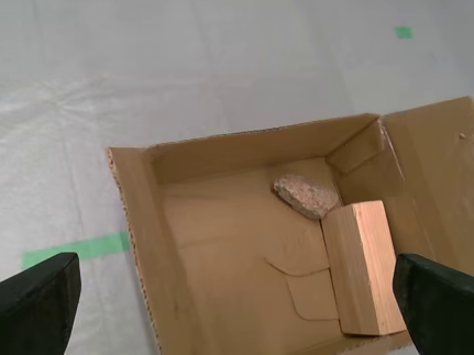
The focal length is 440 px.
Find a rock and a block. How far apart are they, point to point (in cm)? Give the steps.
Rock: pixel (308, 197), depth ≈ 45.1 cm
Block: pixel (356, 230), depth ≈ 41.0 cm
Difference across the image ≈ 4.7 cm
Depth difference = 45.1 - 41.0 = 4.1 cm
Total distance = √(difference across the image² + depth difference²) = √(4.7² + 4.1²) = 6.2 cm
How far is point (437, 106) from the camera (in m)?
0.368
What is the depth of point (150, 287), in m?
0.252
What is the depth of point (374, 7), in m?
0.601
